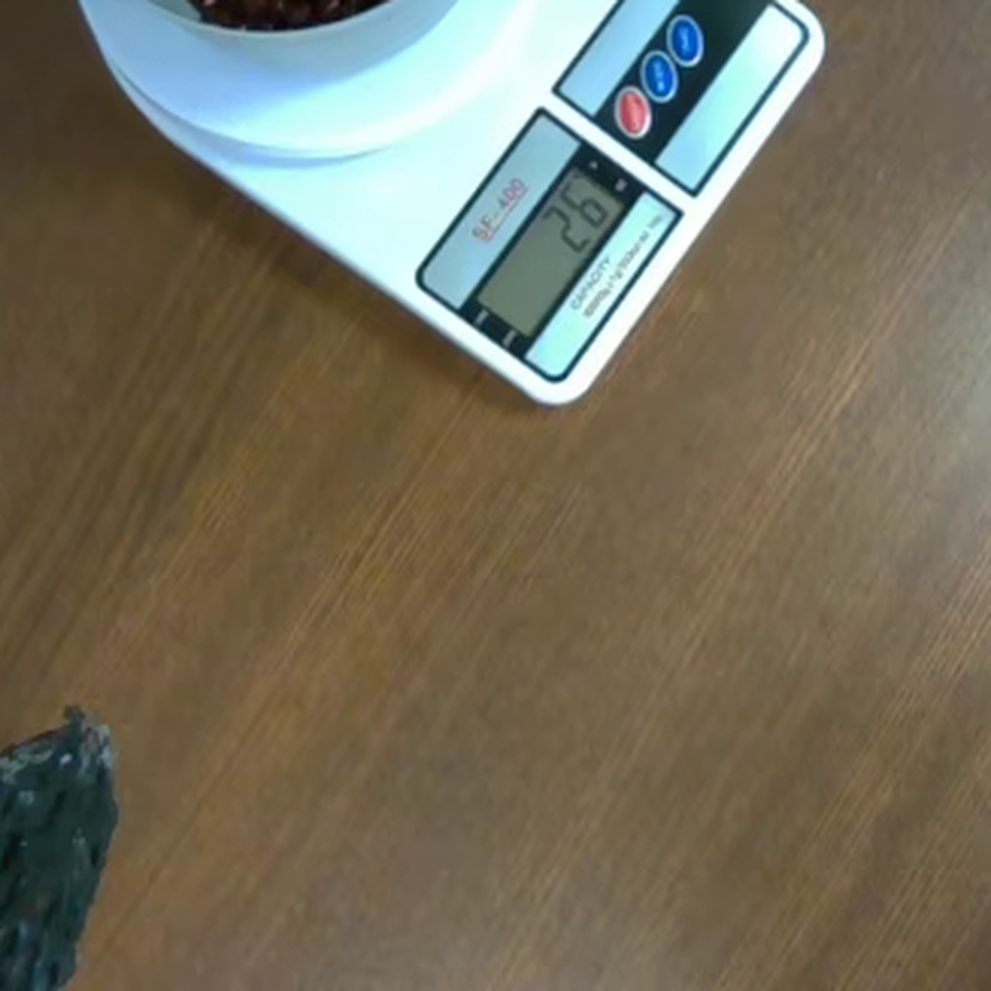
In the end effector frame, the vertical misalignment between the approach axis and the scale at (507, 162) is 18 millimeters up.
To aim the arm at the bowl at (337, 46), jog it 65 millimeters left and 54 millimeters up.
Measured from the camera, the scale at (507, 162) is 303 millimeters away.
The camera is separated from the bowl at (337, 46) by 256 millimeters.
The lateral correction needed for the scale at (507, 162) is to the left.
